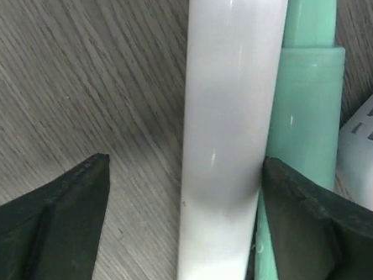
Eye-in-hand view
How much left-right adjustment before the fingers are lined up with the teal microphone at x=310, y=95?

4.9 centimetres to the right

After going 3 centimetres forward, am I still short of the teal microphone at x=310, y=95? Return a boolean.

False

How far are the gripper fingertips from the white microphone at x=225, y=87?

Approx. 4.0 centimetres

